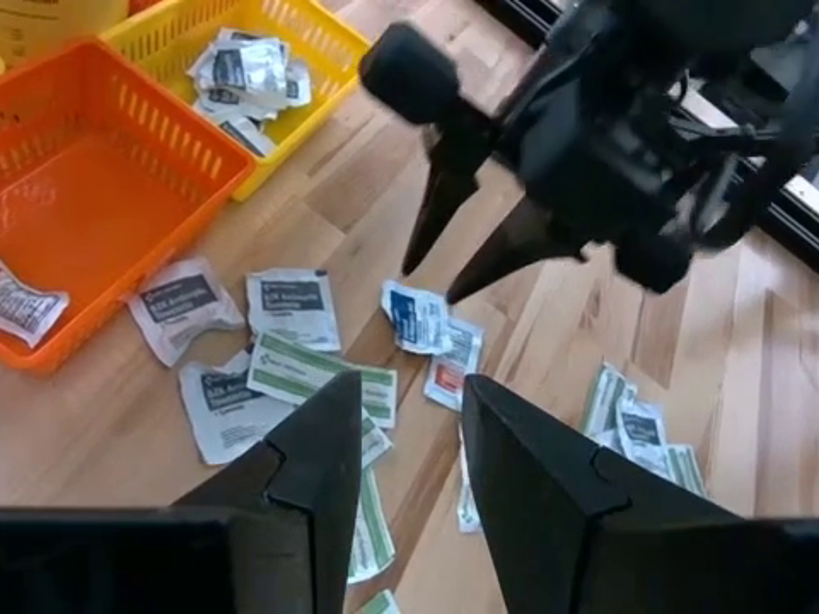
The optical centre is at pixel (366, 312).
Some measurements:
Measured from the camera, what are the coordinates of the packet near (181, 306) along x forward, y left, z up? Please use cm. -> 29.7, 9.8, 0.3
